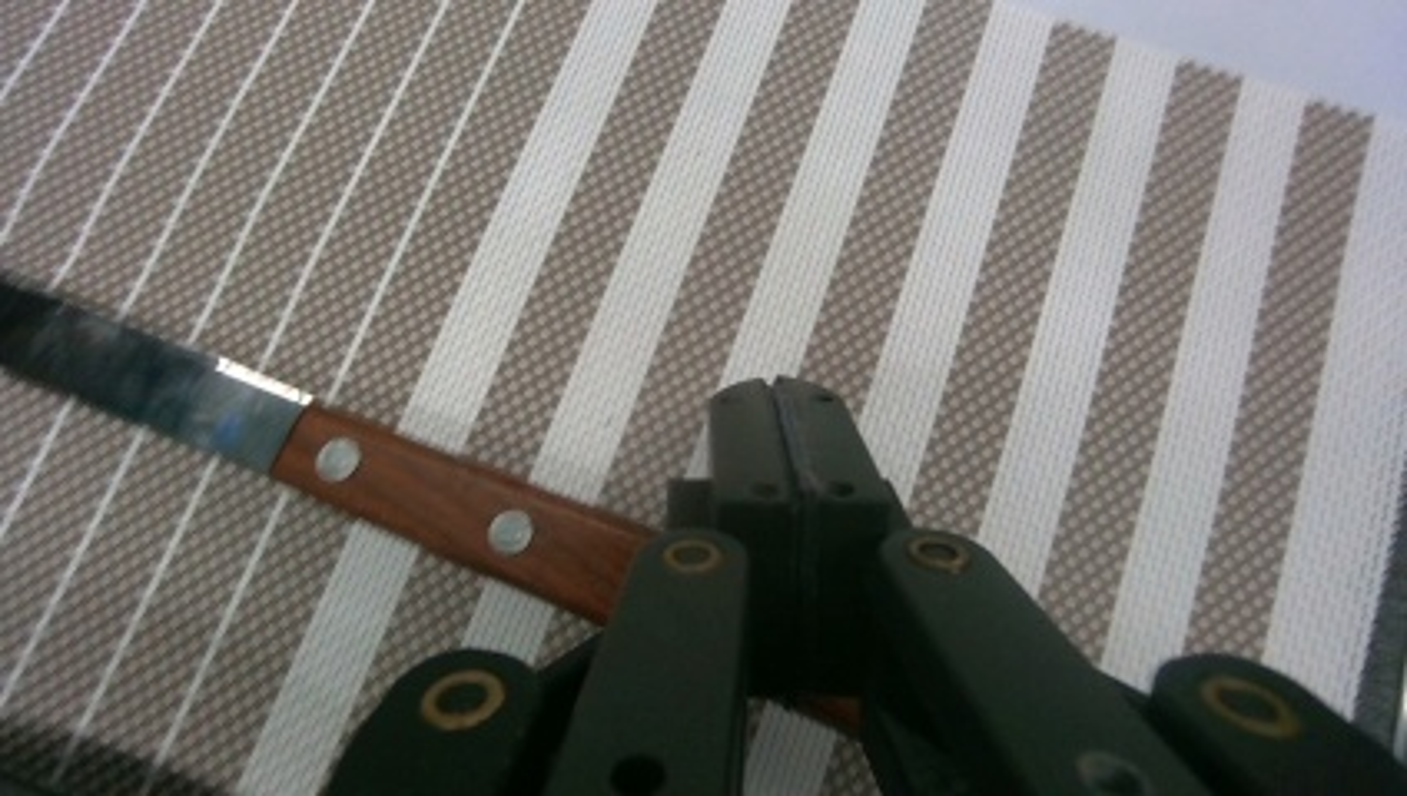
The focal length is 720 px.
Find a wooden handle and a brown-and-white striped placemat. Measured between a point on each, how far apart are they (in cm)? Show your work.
Wooden handle: at (433, 495), depth ≈ 10.1 cm
Brown-and-white striped placemat: at (519, 217), depth ≈ 12.0 cm
Gap in the image plane ≈ 4.5 cm
Depth gap = 12.0 − 10.1 = 1.9 cm
Straight-line distance = √(gap in the image plane² + depth gap²) = √(4.5² + 1.9²) = 4.9 cm
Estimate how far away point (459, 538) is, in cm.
10.0
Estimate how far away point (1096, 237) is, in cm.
12.1
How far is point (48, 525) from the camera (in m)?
0.109
